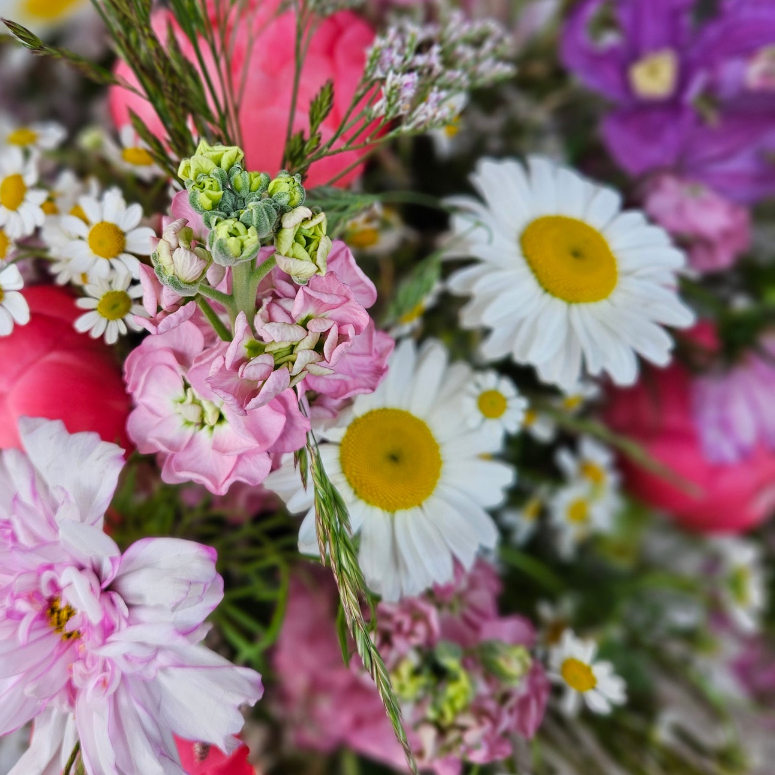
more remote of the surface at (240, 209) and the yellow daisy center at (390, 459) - The yellow daisy center at (390, 459).
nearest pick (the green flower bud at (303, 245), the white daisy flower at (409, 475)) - The green flower bud.
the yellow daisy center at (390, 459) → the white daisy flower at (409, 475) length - 0.006 metres.
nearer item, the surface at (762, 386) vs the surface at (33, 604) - The surface at (33, 604).
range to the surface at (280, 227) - 0.221 metres.
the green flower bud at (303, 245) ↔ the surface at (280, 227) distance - 0.007 metres.
